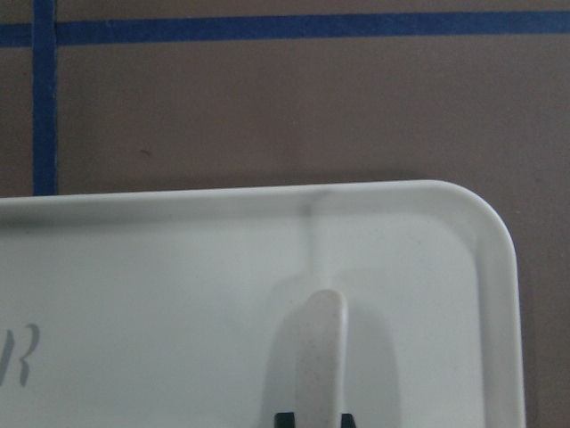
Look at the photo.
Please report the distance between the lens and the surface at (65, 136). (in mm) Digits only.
172
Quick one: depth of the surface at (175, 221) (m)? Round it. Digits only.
0.17
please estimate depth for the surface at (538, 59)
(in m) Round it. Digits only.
0.18
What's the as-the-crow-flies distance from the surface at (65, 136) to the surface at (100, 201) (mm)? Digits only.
33
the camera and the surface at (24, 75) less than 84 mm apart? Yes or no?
No
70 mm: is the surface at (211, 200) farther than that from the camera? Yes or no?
Yes
